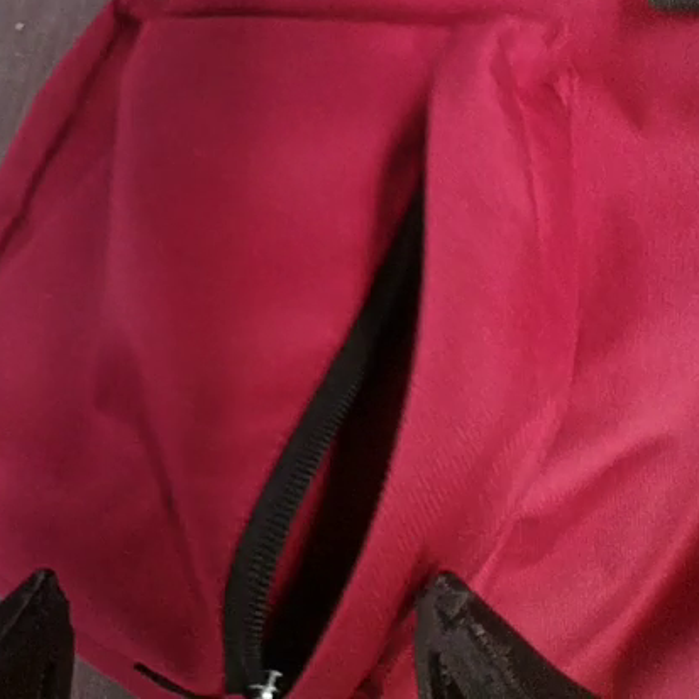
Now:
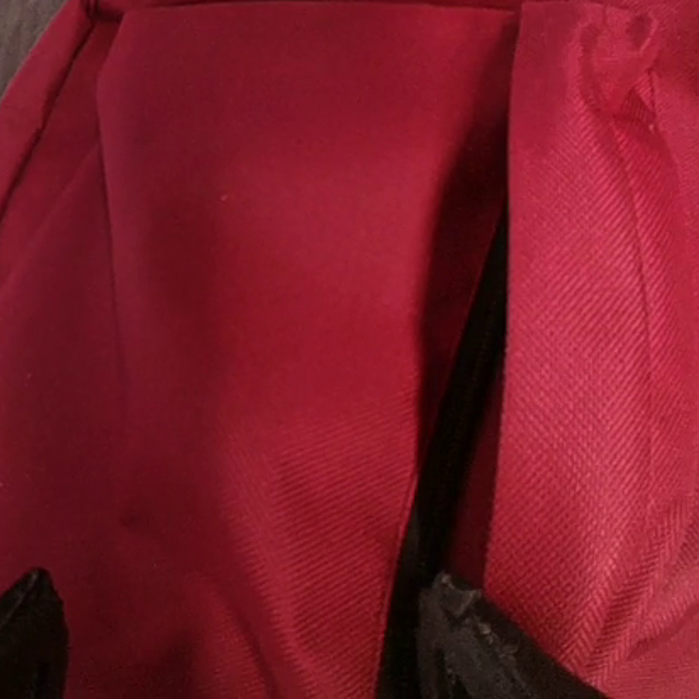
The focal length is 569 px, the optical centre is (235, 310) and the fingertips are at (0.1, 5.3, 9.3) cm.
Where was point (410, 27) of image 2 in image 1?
[371, 40]
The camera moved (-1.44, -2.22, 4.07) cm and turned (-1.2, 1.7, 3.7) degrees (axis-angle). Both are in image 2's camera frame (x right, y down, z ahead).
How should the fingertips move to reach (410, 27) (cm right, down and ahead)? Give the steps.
Same point in image 1: (371, 40)
Lens distortion: too large to triangulate
Estimated depth ≈ 14.2 cm
Right of the camera ≈ 4.9 cm
Down from the camera ≈ -8.0 cm
Offset = (right, down, depth) − fingertips = (4.9, -8.0, 14.2) − (0.1, 5.3, 9.3) = (4.8, -13.3, 4.9) cm
Would closing now pinch that exact spot? no
